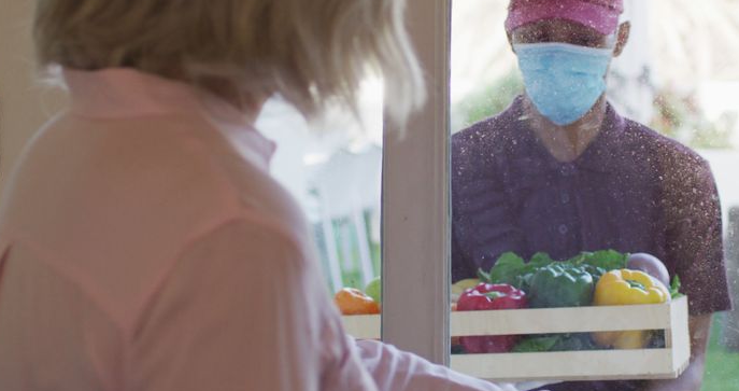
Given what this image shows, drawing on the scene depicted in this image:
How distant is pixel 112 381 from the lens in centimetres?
65

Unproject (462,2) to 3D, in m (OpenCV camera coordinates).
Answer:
(0.11, -0.24, 1.35)

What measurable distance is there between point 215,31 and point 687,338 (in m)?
0.81

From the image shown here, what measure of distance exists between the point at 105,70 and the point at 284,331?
0.69 feet

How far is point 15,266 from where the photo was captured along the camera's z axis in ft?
2.24

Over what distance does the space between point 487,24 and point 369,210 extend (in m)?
0.28

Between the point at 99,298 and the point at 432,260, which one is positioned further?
the point at 432,260

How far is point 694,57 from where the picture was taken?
125 cm

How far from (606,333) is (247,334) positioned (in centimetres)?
78

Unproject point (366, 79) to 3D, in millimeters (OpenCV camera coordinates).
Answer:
(-2, -79, 756)

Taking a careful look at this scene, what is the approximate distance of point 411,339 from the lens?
4.53 ft

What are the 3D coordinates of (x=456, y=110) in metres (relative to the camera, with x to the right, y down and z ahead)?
(0.11, -0.10, 1.36)

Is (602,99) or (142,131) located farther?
(602,99)

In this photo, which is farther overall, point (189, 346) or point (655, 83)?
point (655, 83)

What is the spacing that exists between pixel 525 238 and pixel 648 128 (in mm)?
198

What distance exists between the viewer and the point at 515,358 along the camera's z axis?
135cm

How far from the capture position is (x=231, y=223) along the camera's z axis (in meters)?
0.62

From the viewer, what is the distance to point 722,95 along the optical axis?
125 cm

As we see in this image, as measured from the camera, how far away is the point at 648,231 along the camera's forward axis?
1.30 m

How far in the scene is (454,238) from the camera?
137 centimetres

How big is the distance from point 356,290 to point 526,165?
27cm
